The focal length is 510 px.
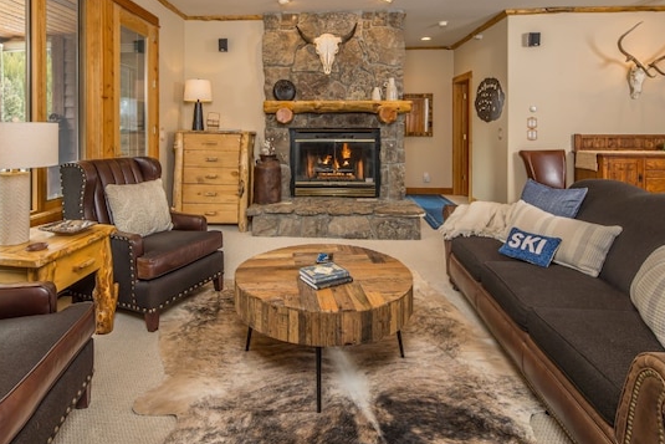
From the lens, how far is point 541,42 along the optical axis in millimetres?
6198

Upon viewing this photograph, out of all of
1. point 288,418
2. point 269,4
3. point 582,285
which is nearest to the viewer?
point 288,418

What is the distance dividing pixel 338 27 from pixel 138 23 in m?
2.37

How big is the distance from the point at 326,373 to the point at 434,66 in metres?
7.59

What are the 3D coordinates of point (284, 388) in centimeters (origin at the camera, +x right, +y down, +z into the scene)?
(-22, 75, 223)

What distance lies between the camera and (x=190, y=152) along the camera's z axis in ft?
19.3

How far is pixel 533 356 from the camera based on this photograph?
2.06m

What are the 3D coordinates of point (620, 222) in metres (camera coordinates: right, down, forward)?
(1.51, 0.00, 2.74)

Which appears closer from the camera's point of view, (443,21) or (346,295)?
(346,295)

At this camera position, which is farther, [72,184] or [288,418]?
[72,184]

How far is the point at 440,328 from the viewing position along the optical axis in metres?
2.99

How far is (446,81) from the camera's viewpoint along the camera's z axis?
29.4ft

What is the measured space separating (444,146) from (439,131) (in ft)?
0.92

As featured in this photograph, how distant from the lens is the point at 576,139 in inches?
247

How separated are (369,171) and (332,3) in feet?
6.49

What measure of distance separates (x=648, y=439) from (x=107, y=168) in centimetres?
323

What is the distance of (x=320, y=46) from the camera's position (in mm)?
5936

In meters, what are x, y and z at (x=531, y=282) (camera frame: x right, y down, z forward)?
(0.96, 0.30, 2.49)

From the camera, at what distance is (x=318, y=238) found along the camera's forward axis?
5512mm

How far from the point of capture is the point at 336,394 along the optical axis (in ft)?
7.19

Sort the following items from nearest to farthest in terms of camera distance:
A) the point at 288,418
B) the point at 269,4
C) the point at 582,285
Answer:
the point at 288,418 < the point at 582,285 < the point at 269,4

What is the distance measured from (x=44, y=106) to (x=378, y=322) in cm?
281
